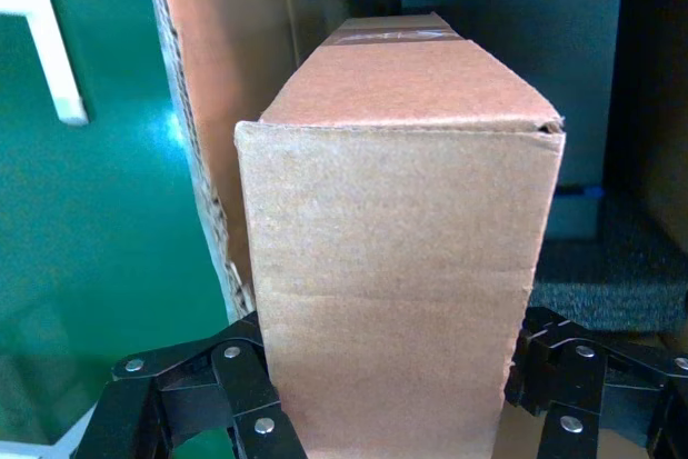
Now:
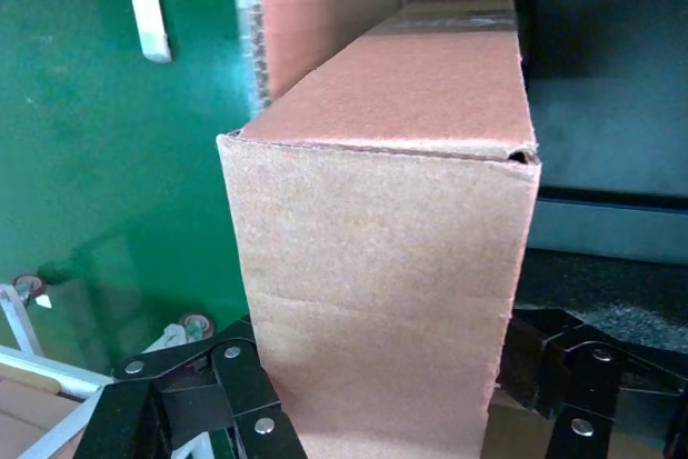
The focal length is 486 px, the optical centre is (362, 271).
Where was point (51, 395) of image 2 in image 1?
out of view
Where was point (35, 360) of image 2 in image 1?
out of view
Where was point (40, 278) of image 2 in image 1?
out of view
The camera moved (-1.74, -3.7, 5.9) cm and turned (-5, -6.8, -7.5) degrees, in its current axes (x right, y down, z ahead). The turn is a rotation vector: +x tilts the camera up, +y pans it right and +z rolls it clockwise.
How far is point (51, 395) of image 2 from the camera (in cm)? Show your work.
In image 1: out of view, so can't triangulate
Depth by eye ~ 117.3 cm
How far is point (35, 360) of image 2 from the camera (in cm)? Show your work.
In image 1: out of view, so can't triangulate
Depth by eye ~ 122.9 cm
